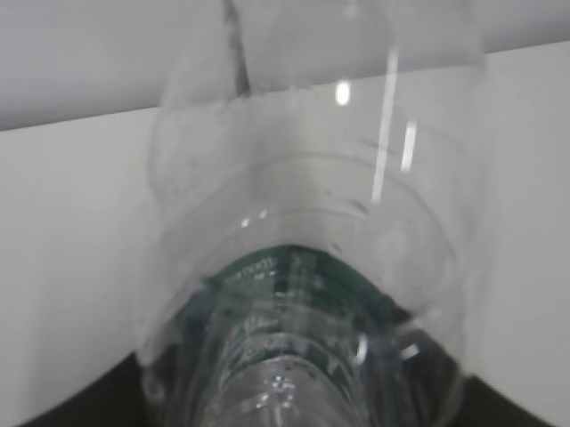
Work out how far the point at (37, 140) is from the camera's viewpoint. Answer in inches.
about 9.6 in
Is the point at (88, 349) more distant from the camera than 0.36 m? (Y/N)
N
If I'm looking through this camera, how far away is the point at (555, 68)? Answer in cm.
about 24.8 cm
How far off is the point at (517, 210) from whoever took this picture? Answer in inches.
about 8.0 in
